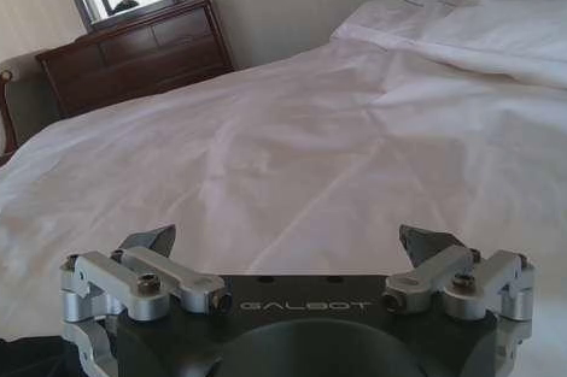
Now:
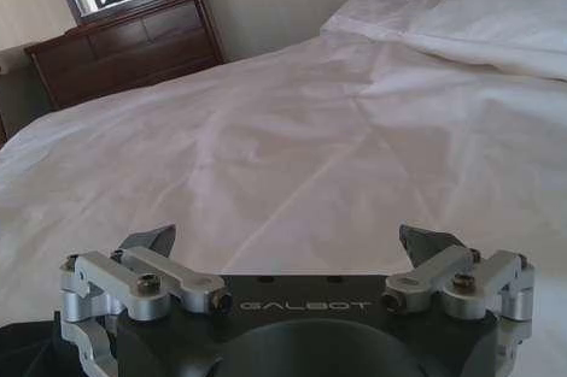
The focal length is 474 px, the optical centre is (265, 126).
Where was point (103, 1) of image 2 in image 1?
[113, 9]
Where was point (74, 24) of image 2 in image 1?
[84, 31]
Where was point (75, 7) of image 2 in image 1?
[85, 15]
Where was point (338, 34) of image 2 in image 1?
[349, 42]
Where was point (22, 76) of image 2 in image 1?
[33, 83]
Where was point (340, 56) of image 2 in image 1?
[351, 64]
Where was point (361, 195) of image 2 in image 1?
[376, 209]
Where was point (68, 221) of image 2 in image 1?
[78, 231]
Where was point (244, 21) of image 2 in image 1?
[253, 28]
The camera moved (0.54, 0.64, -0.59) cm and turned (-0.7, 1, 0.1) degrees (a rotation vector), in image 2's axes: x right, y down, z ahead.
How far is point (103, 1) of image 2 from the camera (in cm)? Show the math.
Match in image 1: (113, 9)
Lens distortion: small
Corrected for the turn = (113, 9) rotated by (0.7, -1, -0.1) degrees = (103, 2)
Shift in y = 2 − 1 = 1 px, too small to triangulate
Depth by eye ≈ 330.4 cm
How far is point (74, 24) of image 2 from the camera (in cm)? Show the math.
Match in image 1: (84, 31)
Lens distortion: small
Corrected for the turn = (84, 31) rotated by (0.7, -1, -0.1) degrees = (74, 25)
Shift in y = 25 − 24 = 1 px, too small to triangulate
Depth by eye ≈ 336.1 cm
